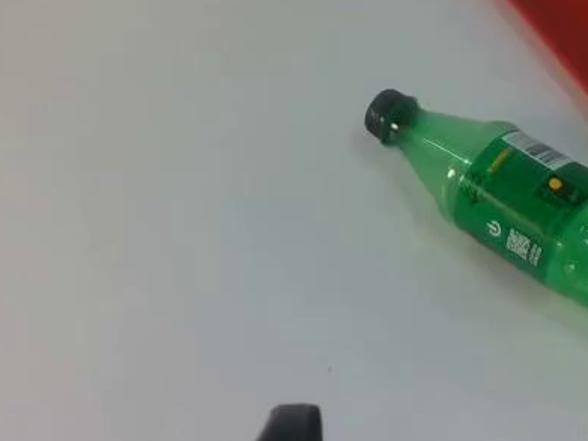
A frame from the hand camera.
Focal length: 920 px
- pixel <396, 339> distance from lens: 459 millimeters.
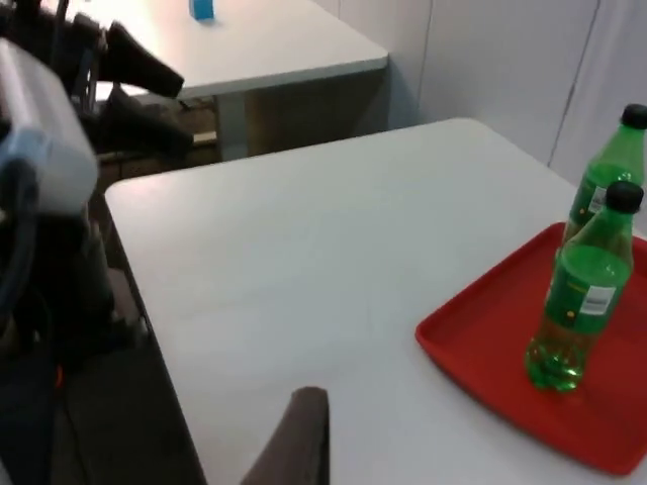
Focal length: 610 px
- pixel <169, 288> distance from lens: 768 millimeters.
